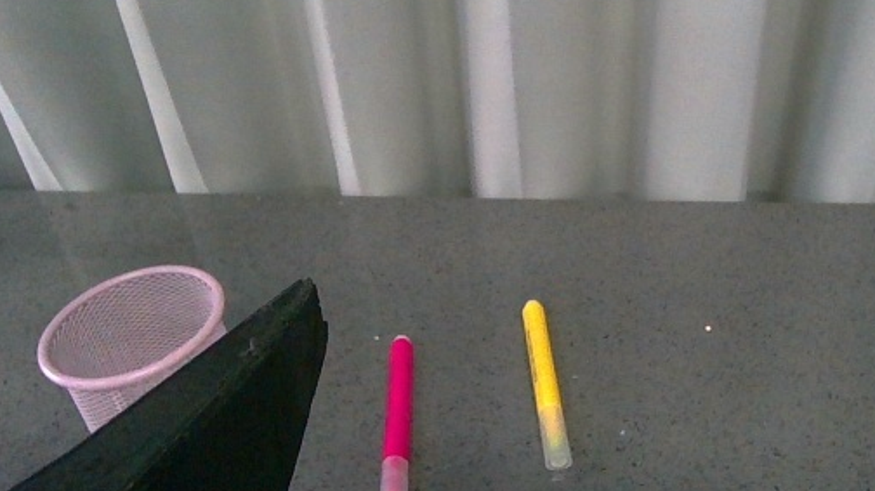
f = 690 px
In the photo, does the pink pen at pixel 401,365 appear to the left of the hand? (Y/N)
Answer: Y
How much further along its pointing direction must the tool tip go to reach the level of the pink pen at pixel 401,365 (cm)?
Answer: 24.9 cm
